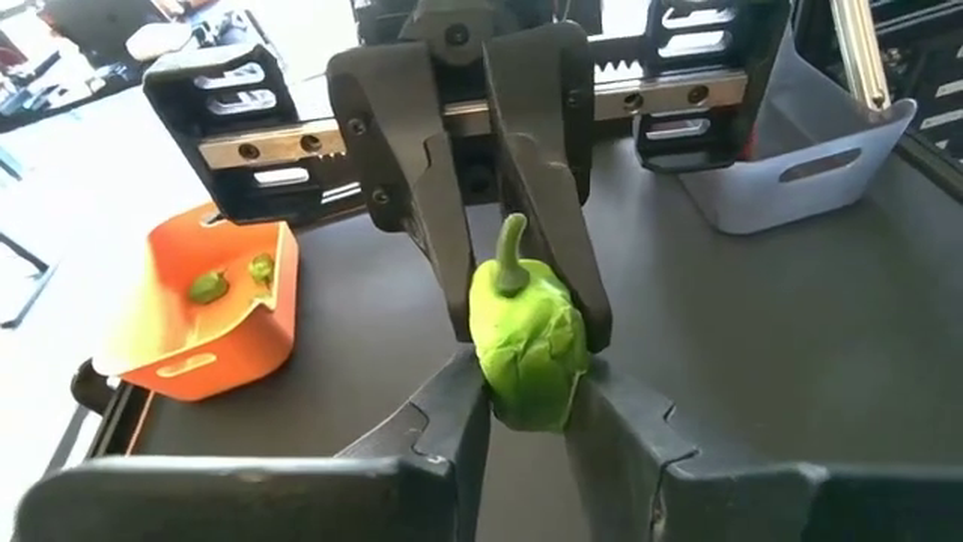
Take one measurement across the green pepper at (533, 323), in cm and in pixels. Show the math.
Actual span ≈ 2.0 cm
Endpoints: (472, 342), (578, 310)
Apparent span = sqrt((578 - 472)^2 + (342 - 310)^2) = 111 px
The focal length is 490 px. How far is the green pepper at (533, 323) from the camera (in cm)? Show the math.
Distance from the camera = focal length * actual span / apparent span = 490 * 2.0 / 111 = 8.8 cm
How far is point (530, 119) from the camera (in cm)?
12.2
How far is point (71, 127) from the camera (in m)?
2.719
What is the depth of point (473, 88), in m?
0.140
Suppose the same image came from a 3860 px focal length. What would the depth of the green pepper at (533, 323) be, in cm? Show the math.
Distance from the camera = focal length * actual span / apparent span = 3860 * 2.0 / 111 = 69.5 cm
